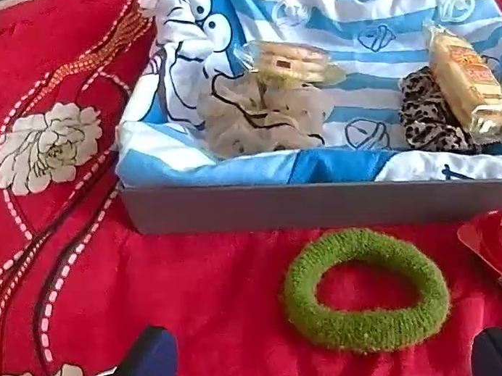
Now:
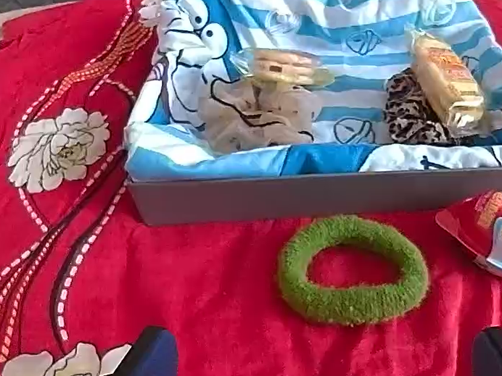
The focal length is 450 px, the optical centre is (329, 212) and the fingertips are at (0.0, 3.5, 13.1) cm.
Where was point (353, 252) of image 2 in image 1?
[367, 271]
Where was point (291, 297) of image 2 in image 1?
[298, 320]
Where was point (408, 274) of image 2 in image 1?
[427, 297]
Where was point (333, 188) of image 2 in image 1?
[346, 198]
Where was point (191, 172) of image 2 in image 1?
[188, 178]
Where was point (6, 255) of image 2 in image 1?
out of view
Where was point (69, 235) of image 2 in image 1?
[55, 244]
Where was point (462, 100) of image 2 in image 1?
[485, 103]
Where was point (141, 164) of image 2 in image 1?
[133, 167]
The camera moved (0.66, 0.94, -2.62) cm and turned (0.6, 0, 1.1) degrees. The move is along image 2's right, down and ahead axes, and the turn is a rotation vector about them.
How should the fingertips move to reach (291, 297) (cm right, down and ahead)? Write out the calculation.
Match in image 1: (298, 320)
Lens distortion: small
With the camera's turn undone = (298, 320) rotated by (-0.6, 0, -1.1) degrees = (300, 326)
Parallax in y = 326 - 297 = 29 px
Pixels from centre = 326 - 212 = 114 px
Depth = (focal length × move down - pixels from centre × move ahead) / parallax = (450 × 0.94 - 114 × (-2.62)) / 29 = (423 - (-298.68)) / 29 = 721.68 / 29 = 24.9 cm
Right of the camera = (x - centre x) × depth / focal length = (291 - 329) × 24.9 / 450 = -2.1 cm
Down from the camera = (y - centre y) × depth / focal length = (297 - 212) × 24.9 / 450 = 4.7 cm
From the fingertips = (right, down, depth) - fingertips = (-2.1, 4.7, 24.9) - (0.0, 3.5, 13.1) = (-2.1, 1.2, 11.8) cm
Between the fingers? no
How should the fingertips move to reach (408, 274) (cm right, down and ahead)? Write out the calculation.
Match in image 1: (427, 297)
Lens distortion: small
With the camera's turn undone = (427, 297) rotated by (-0.6, 0, -1.1) degrees = (429, 300)
Parallax in y = 300 - 274 = 26 px
Pixels from centre = 300 - 212 = 88 px
Depth = (focal length × move down - pixels from centre × move ahead) / parallax = (450 × 0.94 - 88 × (-2.62)) / 26 = (423 - (-230.56)) / 26 = 653.56 / 26 = 25.1 cm
Right of the camera = (x - centre x) × depth / focal length = (408 - 329) × 25.1 / 450 = 4.4 cm
Down from the camera = (y - centre y) × depth / focal length = (274 - 212) × 25.1 / 450 = 3.5 cm
From the fingertips = (right, down, depth) - fingertips = (4.4, 3.5, 25.1) - (0.0, 3.5, 13.1) = (4.4, 0.0, 12.0) cm
Between the fingers? no
